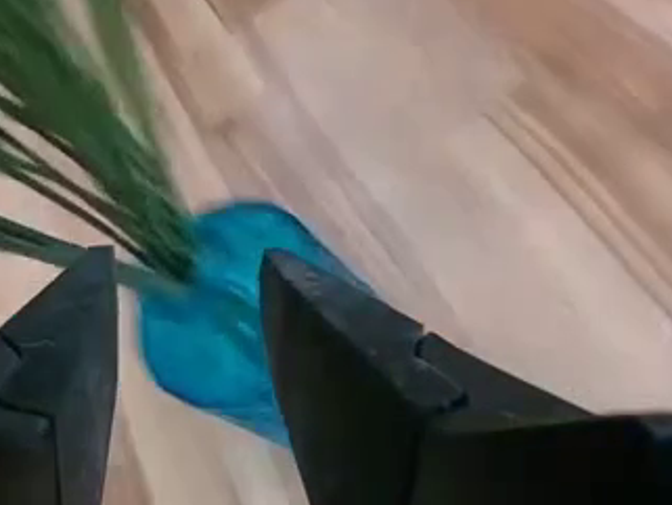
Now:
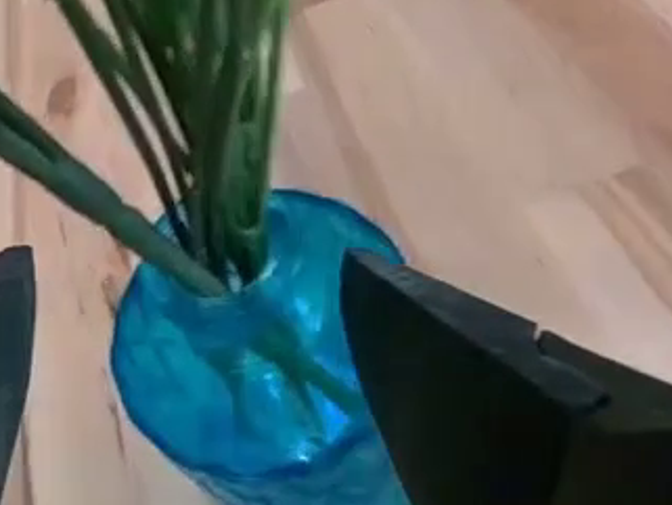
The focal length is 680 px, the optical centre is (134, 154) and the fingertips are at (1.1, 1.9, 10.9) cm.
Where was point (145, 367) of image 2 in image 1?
[165, 353]
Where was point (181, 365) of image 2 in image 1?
[187, 343]
